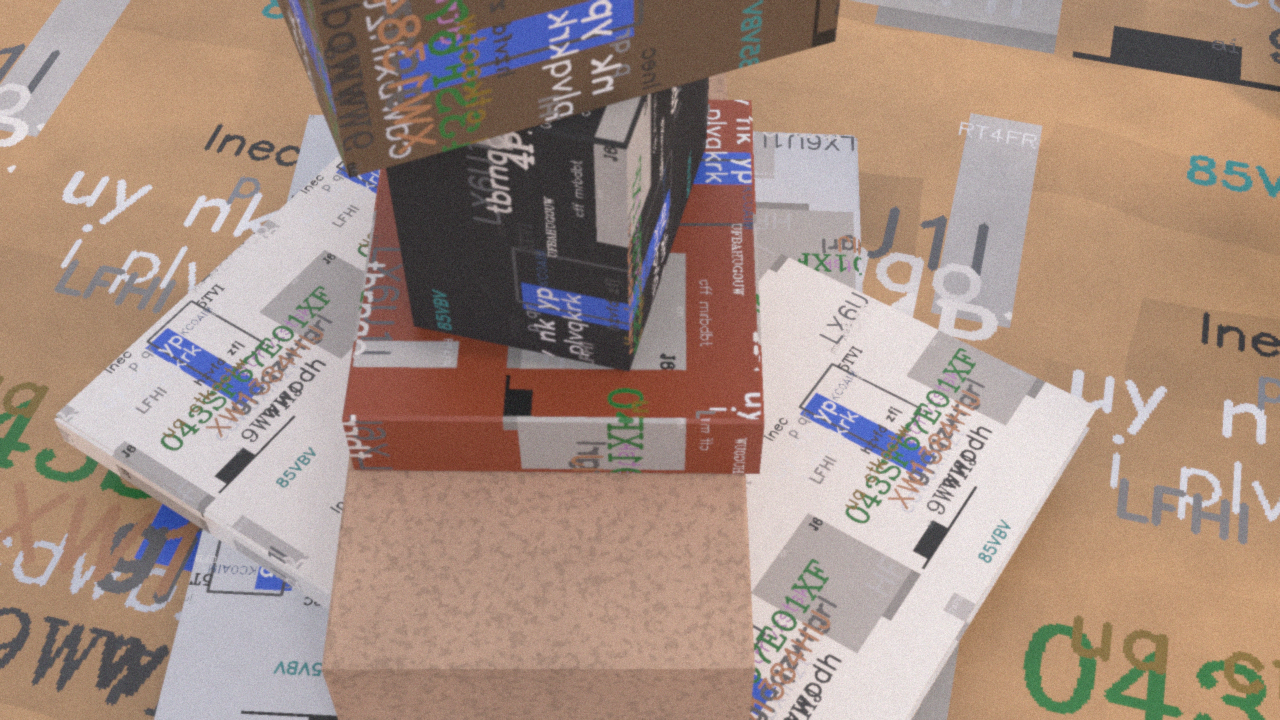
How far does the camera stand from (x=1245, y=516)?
436mm

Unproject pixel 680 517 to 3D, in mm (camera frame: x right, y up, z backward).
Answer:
(9, -33, -348)

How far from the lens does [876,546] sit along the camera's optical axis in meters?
0.401

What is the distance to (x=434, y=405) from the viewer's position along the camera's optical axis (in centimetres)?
34.1

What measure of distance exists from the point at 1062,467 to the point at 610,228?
171 mm

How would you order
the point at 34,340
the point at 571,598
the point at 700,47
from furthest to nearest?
the point at 34,340, the point at 571,598, the point at 700,47

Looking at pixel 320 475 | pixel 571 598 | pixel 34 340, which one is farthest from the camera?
pixel 34 340

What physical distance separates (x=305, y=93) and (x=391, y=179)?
233 millimetres

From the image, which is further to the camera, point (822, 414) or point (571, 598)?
point (822, 414)

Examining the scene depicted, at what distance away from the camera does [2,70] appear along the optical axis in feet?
1.781

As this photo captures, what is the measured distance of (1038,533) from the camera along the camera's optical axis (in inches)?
17.03

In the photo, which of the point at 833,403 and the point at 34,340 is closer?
the point at 833,403

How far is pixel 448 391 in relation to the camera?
343mm

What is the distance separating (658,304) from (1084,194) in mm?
204

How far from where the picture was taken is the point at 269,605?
1.323 ft

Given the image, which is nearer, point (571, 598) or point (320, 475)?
point (571, 598)

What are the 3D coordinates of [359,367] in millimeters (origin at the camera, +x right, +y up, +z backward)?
(-59, -2, -347)

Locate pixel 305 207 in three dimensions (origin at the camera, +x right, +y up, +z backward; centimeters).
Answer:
(-9.6, 4.4, -47.0)

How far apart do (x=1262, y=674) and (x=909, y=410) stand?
10.8cm

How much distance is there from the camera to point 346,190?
0.474 m

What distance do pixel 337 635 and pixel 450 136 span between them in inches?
4.24

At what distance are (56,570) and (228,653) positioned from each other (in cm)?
6.3

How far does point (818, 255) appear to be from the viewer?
47.3 cm
